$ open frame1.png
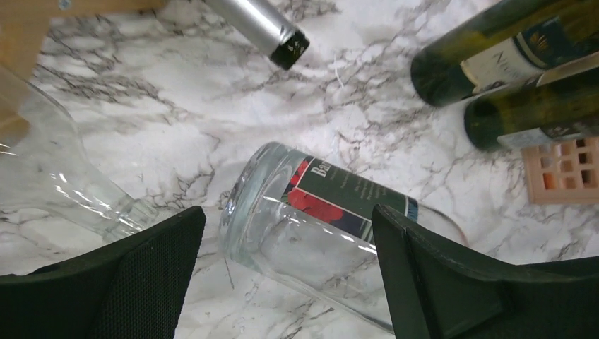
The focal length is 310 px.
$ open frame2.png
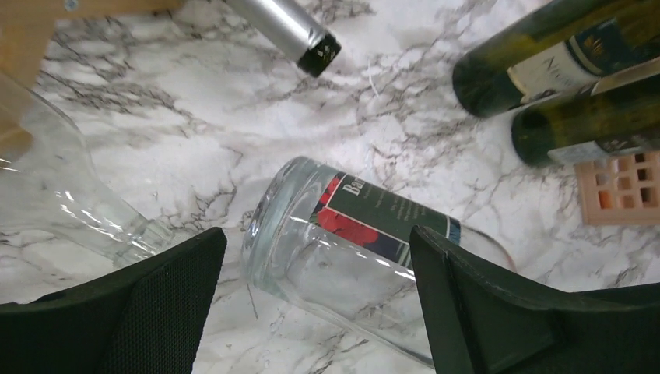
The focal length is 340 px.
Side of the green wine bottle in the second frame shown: right.
